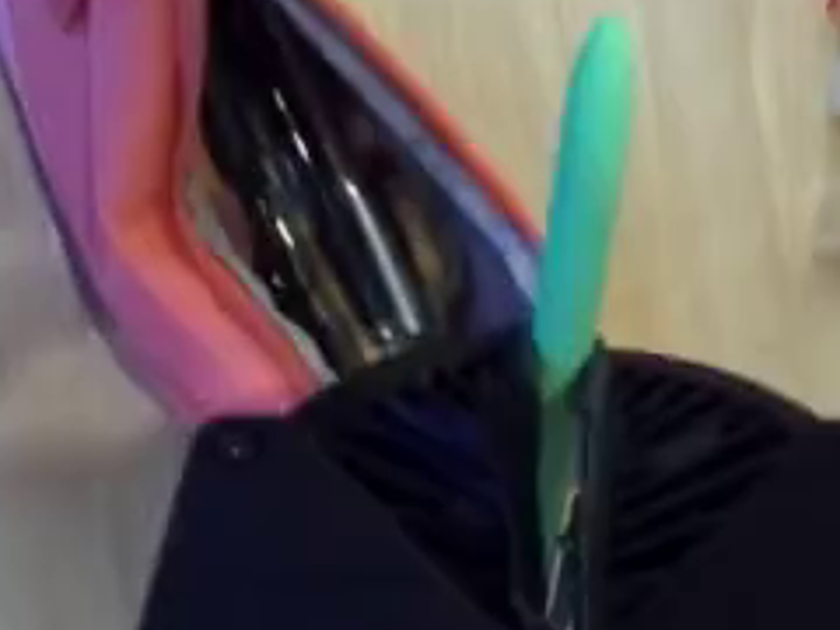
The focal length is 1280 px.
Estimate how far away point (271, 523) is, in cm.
15.1
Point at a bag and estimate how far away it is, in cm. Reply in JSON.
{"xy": [295, 232], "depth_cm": 36.2}
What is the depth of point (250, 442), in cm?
16.5
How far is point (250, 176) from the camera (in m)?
0.36
